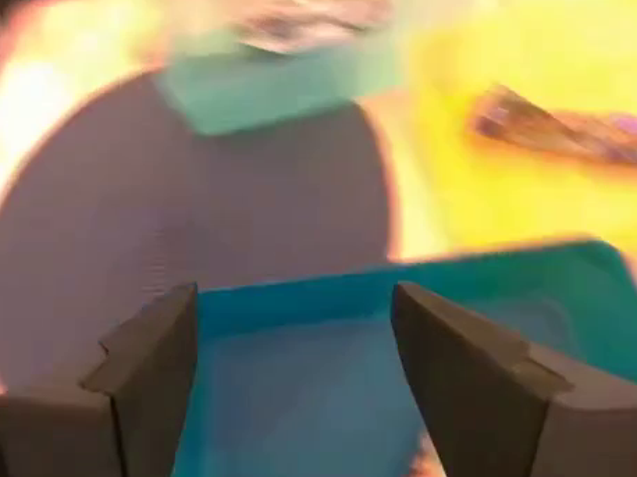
Would you say my fingertips are to the right of the teal tray located at (303, 417)? Format: JSON -> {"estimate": false}
The teal tray located at (303, 417) stays where it is. Does the yellow tray located at (591, 49) need to be moved left or right to reach it? Format: JSON -> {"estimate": "left"}
Does 0.1 metres of forward motion overshoot the yellow tray located at (591, 49), in terms of where the gripper's fingertips end up? Format: JSON -> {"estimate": false}
Would the fingertips go beyond being level with the teal tray located at (303, 417) if the gripper moved 0.3 metres the way it points? Format: JSON -> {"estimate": true}
With respect to the picture, does the teal tray located at (303, 417) head down or up to reach the yellow tray located at (591, 49)? Format: JSON -> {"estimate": "up"}
